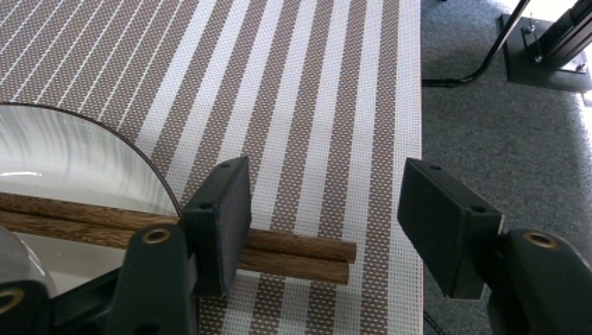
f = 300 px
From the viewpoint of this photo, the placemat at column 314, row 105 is 6.8in away.
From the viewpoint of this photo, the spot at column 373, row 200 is 5.9in away.
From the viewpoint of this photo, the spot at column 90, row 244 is 5.2in away.
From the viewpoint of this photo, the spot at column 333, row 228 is 5.6in away.
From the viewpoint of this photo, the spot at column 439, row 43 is 38.7in away.
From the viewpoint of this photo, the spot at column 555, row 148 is 33.3in away.
